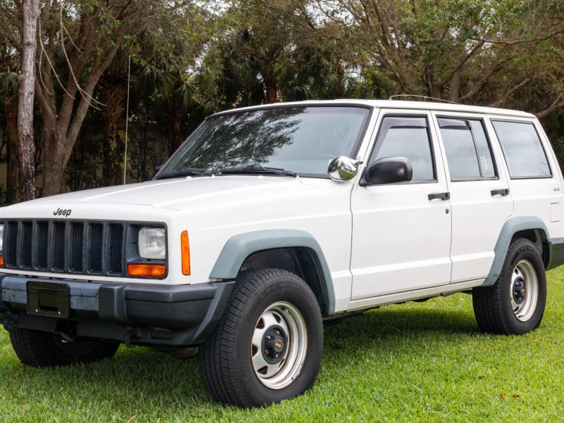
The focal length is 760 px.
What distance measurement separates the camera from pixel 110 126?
20965mm

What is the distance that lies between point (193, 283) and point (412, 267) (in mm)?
1972

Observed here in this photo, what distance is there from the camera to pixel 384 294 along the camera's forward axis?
17.3 feet

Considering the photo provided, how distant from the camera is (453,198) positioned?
584cm

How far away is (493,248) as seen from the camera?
20.5ft

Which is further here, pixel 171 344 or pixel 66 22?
pixel 66 22

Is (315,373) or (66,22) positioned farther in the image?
(66,22)

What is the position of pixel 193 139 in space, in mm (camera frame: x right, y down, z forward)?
(-703, -574, 6061)

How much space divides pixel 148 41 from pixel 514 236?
1046cm

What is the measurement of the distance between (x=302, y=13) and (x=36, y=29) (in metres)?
6.64

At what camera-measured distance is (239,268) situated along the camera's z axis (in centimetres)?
424

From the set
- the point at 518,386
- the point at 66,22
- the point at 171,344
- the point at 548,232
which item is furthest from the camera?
the point at 66,22

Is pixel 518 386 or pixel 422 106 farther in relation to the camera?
pixel 422 106

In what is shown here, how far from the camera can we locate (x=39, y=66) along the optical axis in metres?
13.8

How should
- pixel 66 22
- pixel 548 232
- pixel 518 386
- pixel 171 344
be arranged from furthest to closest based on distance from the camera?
pixel 66 22
pixel 548 232
pixel 518 386
pixel 171 344

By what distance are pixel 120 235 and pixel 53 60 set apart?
14.8 metres

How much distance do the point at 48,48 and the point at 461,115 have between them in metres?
11.4

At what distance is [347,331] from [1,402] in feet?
10.5

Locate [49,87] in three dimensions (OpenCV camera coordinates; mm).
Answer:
(-4840, -2581, 15760)

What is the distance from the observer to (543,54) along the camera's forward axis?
1685 centimetres

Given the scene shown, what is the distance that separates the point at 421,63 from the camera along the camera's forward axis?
18.3 meters

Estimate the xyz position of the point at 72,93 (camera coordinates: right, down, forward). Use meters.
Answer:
(-4.42, -2.48, 15.94)

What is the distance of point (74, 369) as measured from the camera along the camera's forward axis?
543 cm
